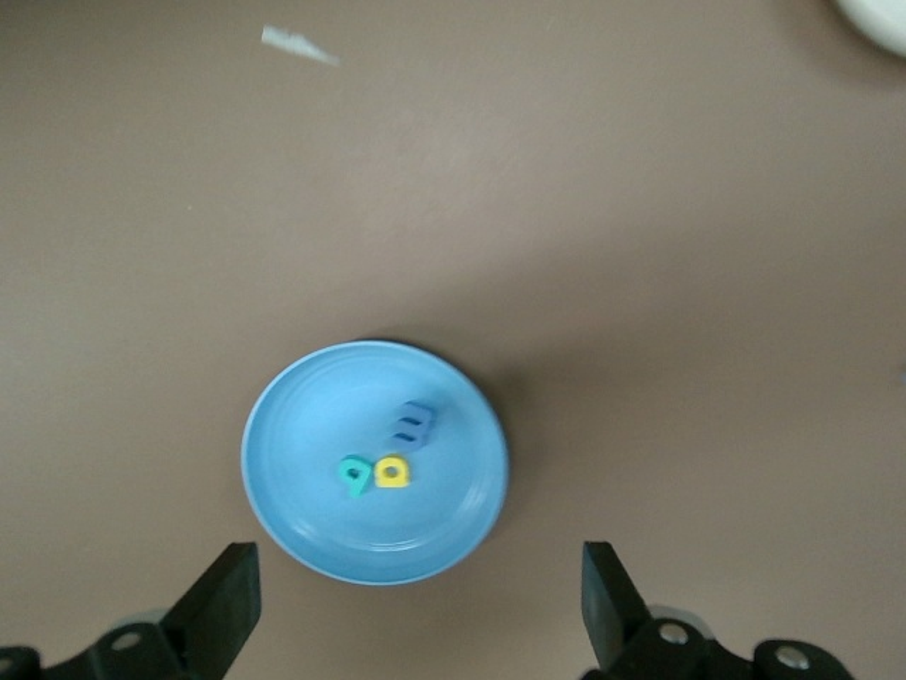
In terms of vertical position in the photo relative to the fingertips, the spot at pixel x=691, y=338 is further up.
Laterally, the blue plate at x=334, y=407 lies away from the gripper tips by 83 mm left.
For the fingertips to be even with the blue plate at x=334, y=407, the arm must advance 253 mm.
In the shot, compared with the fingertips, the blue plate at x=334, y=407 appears higher.
